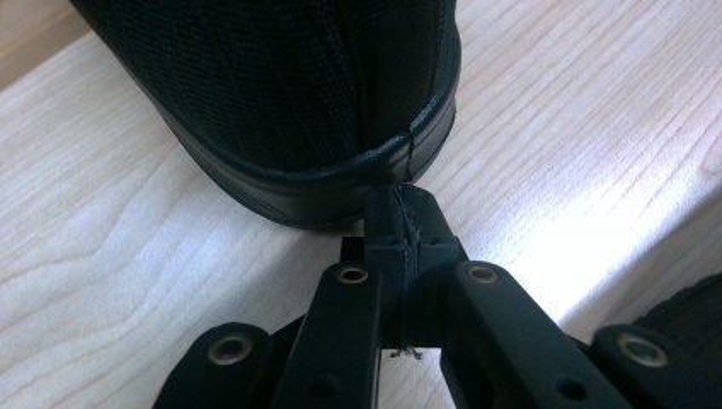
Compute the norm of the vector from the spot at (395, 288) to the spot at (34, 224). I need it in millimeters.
127
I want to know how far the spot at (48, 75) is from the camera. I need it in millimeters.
136
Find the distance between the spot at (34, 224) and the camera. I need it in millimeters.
124
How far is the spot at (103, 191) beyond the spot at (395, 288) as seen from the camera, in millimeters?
47
